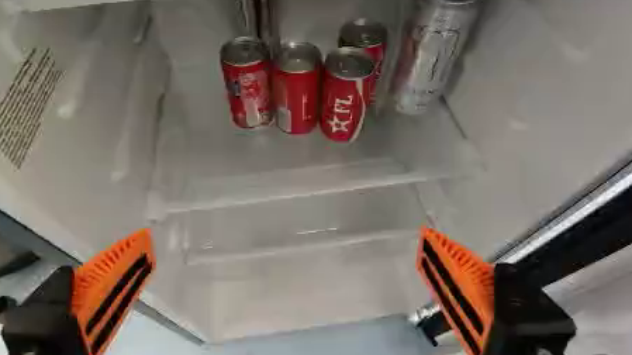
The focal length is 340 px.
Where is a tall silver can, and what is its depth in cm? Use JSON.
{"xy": [434, 50], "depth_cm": 36.4}
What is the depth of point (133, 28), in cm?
39.1
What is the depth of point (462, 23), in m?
0.340
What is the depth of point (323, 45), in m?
0.529
